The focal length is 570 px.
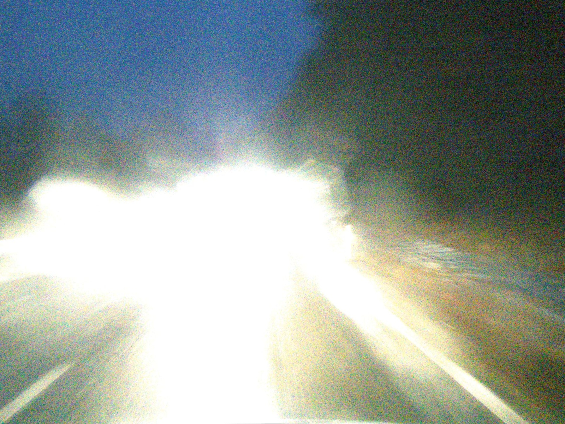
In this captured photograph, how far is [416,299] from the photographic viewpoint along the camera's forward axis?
926cm

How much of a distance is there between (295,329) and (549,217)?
390 inches

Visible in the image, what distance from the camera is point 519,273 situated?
11.6 meters

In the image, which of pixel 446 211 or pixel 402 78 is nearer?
pixel 446 211

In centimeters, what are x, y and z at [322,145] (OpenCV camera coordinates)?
(360, -573, 5128)

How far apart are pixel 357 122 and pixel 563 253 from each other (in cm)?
2182

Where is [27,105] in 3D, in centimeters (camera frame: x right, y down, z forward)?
(-2537, -1007, 5618)

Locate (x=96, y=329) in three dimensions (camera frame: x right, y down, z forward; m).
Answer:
(-2.35, 1.42, 7.16)

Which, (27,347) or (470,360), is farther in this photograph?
(27,347)

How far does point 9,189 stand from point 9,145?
14.2ft

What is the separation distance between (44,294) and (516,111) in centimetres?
1327

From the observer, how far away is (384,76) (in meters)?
23.5

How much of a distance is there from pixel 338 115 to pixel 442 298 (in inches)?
1052

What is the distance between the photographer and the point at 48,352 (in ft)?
19.8

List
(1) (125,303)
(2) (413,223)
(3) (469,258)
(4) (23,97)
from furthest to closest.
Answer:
(4) (23,97) → (2) (413,223) → (3) (469,258) → (1) (125,303)

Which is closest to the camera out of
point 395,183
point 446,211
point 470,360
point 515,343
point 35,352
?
point 470,360

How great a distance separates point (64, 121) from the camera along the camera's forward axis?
6044 centimetres

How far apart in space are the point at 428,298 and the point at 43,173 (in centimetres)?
5156

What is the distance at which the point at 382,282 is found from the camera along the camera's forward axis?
11489 mm

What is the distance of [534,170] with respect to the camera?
16.2 meters

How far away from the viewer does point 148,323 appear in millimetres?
7766

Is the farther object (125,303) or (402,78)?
(402,78)

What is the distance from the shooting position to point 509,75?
15922 millimetres
